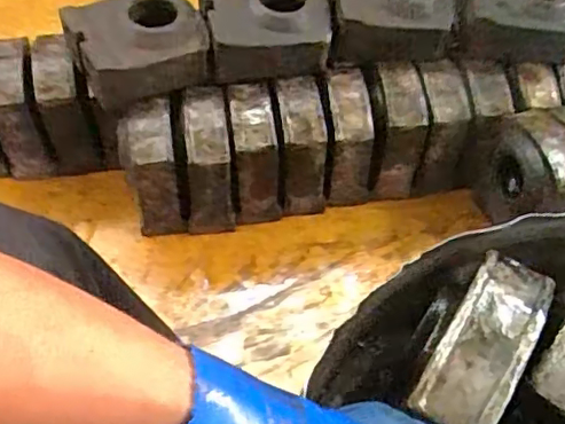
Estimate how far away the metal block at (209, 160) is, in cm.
104.2
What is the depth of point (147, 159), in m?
0.983
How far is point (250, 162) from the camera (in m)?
1.005
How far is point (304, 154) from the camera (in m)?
1.028
